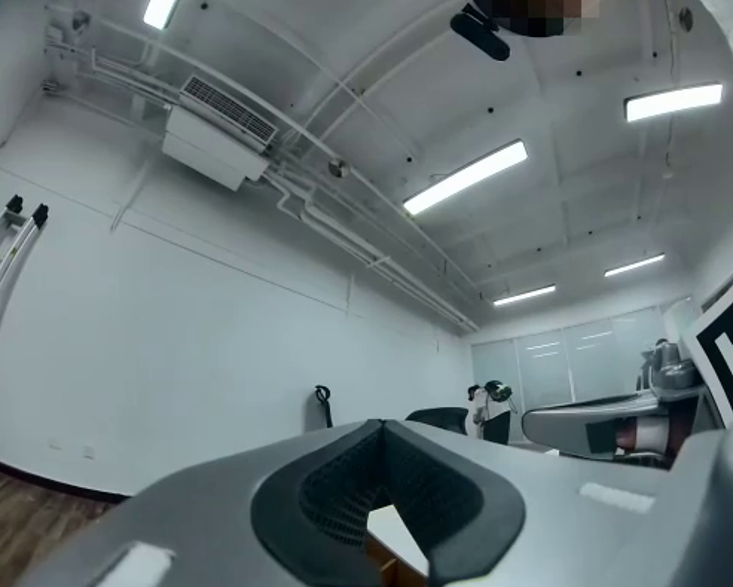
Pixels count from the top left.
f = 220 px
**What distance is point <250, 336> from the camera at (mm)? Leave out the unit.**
1542

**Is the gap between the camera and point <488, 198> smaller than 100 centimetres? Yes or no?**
no

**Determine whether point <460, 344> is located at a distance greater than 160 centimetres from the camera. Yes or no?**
yes

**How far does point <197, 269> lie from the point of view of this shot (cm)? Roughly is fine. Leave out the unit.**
141

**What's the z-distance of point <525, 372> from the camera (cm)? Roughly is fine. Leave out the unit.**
288

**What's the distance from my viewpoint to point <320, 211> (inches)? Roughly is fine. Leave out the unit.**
76

